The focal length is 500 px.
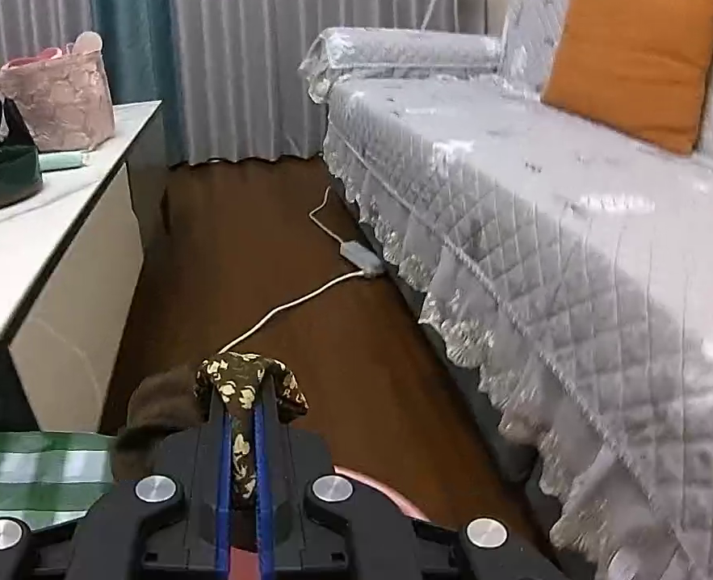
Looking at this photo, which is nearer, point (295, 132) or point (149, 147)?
point (149, 147)

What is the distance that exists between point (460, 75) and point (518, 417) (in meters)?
1.38

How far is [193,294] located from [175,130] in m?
1.16

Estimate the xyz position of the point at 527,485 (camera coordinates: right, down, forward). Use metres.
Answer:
(0.251, 0.268, 0.630)

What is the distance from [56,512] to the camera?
10.79 inches

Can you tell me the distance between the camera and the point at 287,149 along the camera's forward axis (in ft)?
7.11

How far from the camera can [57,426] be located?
1.274 ft

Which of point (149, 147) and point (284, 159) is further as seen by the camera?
point (284, 159)

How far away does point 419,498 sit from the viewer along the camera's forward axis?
0.69 metres

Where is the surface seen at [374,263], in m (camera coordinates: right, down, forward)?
(0.045, -0.065, 1.243)

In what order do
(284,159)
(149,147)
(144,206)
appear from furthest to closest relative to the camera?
1. (284,159)
2. (149,147)
3. (144,206)

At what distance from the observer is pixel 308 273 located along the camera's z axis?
4.149 feet

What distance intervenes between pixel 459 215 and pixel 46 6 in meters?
1.93

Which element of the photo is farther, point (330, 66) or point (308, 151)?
point (308, 151)

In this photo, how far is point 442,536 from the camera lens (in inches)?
2.90

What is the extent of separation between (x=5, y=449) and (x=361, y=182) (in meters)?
1.07

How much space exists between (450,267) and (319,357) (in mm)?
336

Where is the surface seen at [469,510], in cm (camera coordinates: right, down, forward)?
(17.9, 31.7, 66.8)

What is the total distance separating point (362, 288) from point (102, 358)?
723mm

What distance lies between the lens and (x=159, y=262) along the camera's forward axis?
4.198 ft

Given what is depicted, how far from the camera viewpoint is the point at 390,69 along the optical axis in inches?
60.84

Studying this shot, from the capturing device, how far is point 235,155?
6.942 feet

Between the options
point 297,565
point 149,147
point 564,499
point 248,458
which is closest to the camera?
point 297,565
